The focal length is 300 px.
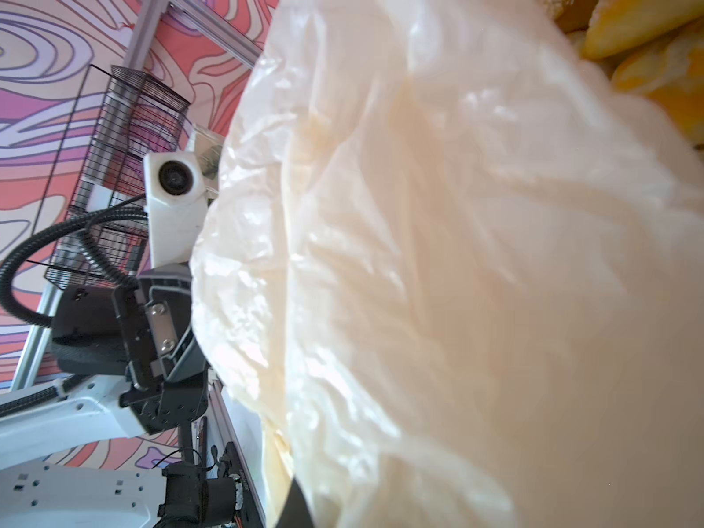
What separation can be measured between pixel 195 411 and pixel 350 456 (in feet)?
0.916

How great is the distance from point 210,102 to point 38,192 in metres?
0.369

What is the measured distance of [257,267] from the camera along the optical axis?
6.9 cm

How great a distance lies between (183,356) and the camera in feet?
0.534

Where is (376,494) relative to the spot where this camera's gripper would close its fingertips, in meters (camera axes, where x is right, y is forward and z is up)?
(0.014, -0.032, 0.005)

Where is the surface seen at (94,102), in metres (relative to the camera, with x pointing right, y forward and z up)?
(-0.491, 0.521, 0.289)

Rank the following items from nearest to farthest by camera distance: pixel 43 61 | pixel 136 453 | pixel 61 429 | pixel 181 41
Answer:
pixel 61 429 < pixel 43 61 < pixel 181 41 < pixel 136 453

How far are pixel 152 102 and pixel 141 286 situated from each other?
578 millimetres

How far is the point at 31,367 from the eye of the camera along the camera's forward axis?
52.3 cm

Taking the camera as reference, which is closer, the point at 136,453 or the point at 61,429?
the point at 61,429

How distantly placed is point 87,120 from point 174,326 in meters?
0.601

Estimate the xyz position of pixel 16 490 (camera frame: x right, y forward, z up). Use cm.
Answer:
(-36.1, 28.8, -22.9)

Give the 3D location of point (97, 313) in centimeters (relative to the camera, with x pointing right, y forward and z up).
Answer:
(-20.3, 21.8, -3.7)

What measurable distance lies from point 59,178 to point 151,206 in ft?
1.767

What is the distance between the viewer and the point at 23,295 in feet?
1.685

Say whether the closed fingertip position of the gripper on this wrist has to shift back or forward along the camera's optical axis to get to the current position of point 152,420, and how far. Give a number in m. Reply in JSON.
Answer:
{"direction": "forward", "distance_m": 0.171}

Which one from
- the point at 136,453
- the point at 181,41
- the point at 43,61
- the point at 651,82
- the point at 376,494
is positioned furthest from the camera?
the point at 136,453

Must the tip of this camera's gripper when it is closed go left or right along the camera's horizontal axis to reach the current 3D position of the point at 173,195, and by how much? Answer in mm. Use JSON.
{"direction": "left", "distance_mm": 115}

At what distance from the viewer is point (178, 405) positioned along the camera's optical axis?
266mm

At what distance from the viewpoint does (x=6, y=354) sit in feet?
1.688

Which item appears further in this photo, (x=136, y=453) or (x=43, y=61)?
(x=136, y=453)

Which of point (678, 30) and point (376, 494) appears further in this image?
point (678, 30)

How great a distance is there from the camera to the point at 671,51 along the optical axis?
0.206 meters

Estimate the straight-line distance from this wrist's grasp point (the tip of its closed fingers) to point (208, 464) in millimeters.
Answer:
719

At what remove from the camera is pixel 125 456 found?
670mm

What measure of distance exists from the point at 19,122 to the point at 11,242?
20.3 centimetres

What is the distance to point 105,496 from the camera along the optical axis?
347 millimetres
